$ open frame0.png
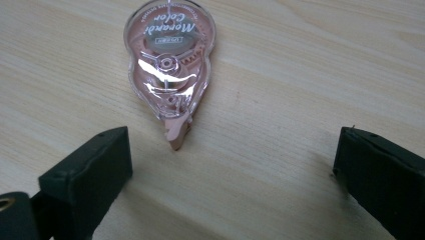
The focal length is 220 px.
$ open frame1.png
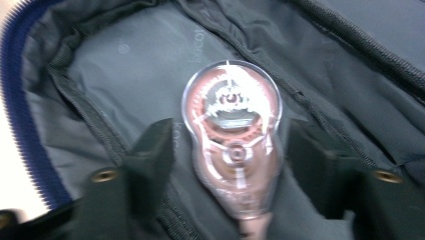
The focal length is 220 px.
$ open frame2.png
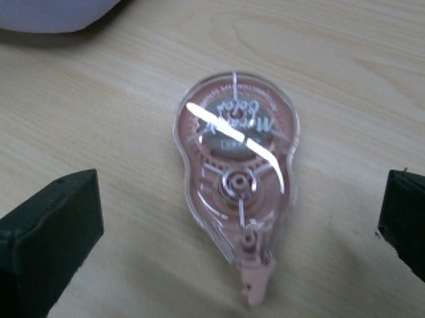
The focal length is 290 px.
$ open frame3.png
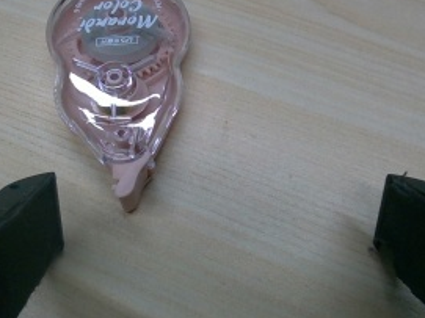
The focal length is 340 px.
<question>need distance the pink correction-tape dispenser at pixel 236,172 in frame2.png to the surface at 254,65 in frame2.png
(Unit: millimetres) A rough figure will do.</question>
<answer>70</answer>
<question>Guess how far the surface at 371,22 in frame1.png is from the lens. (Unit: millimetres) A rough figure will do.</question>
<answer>152</answer>
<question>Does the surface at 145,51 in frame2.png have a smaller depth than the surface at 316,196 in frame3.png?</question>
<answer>no</answer>
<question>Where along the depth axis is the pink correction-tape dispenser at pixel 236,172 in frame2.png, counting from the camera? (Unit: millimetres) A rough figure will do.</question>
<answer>109</answer>
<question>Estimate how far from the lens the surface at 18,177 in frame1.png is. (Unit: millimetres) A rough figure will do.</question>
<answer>124</answer>
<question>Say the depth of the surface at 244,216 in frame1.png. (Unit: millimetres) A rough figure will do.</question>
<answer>107</answer>
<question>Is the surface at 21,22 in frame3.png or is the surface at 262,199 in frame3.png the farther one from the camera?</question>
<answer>surface at 21,22 in frame3.png</answer>
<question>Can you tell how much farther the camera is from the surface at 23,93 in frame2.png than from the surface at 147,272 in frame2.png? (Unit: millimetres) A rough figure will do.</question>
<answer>39</answer>
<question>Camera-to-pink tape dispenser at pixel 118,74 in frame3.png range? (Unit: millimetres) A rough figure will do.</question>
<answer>113</answer>
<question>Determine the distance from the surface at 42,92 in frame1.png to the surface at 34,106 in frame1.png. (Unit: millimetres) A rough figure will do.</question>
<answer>14</answer>
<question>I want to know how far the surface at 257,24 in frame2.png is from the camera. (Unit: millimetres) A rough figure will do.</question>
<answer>165</answer>
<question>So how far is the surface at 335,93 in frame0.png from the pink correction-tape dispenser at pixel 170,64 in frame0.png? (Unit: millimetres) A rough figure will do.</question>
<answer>92</answer>
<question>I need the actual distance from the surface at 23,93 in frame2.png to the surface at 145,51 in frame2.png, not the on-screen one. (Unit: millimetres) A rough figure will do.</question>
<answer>66</answer>
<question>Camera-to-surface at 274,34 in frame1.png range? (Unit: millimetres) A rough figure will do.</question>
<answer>138</answer>
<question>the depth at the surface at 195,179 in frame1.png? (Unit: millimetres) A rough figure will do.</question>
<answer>108</answer>
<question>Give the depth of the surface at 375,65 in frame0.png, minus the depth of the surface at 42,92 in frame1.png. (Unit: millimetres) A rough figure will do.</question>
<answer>24</answer>
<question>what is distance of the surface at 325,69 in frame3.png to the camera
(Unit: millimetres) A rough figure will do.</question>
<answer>137</answer>
